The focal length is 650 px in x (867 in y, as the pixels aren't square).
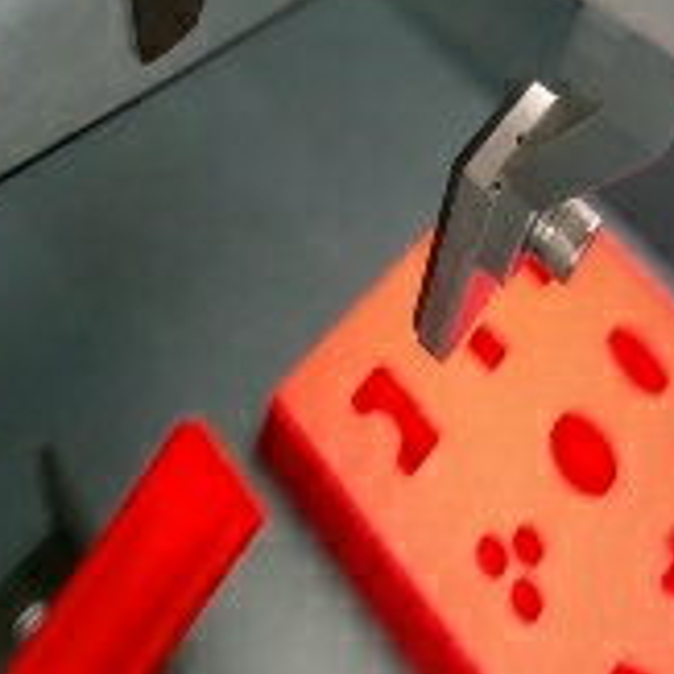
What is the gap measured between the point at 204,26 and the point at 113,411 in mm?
240

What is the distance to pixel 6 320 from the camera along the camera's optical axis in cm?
34.9

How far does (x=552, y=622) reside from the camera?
310 mm

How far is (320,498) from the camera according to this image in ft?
1.075

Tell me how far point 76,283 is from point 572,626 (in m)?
0.294

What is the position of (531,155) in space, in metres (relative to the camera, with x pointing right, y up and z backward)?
(0.033, 0.024, -0.115)

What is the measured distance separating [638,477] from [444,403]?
10.5 cm

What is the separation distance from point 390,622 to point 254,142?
258mm

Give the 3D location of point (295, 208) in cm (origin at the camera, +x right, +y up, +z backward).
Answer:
(-2.9, 6.6, -43.9)

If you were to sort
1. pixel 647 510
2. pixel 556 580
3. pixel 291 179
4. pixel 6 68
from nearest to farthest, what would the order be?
pixel 556 580 < pixel 647 510 < pixel 6 68 < pixel 291 179

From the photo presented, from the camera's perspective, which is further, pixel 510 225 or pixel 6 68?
pixel 6 68

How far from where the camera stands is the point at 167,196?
415 millimetres

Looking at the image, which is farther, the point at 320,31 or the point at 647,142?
the point at 320,31

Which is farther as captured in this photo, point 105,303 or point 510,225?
point 105,303

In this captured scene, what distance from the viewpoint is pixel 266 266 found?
412 mm

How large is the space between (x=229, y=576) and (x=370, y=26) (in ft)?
1.213

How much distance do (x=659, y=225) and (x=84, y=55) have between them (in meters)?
0.421

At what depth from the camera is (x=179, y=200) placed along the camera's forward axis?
416 mm

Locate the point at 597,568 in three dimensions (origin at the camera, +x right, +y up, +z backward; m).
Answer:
(0.123, -0.082, -0.328)

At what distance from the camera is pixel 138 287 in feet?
1.249

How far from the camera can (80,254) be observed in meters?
0.379

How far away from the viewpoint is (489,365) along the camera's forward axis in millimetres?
367

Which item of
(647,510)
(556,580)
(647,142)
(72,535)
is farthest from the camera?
(647,510)
